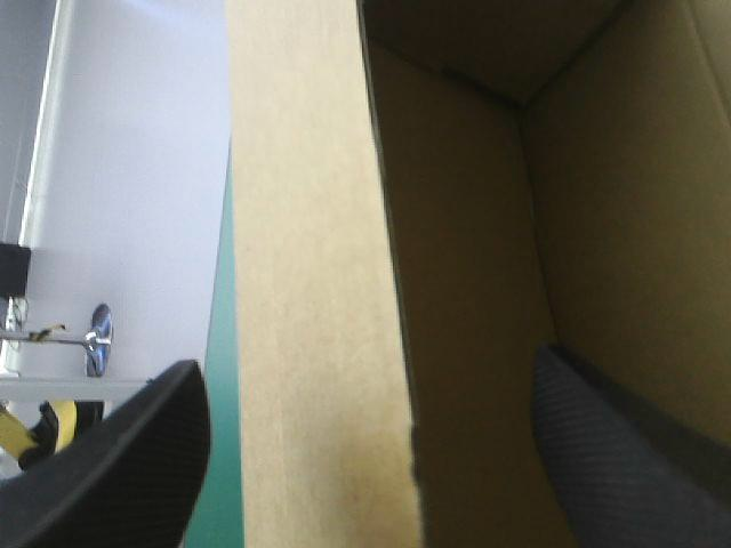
The camera's distance to the point at <610, 444> comes out to 8.6 cm.
A straight line from the point at <695, 507> to the point at <194, 474> would be 8.5 cm long.
Between the point at <564, 472> and the point at <695, 507>, the one closer to the camera is the point at <695, 507>.
From the viewpoint of this photo, the point at <193, 378> is 11.1 cm away.
A string stretched from the point at <551, 464> to the point at <186, 368> would measure 7.3 cm.
Measured from the camera, the point at <186, 368> is 11.0 cm away.
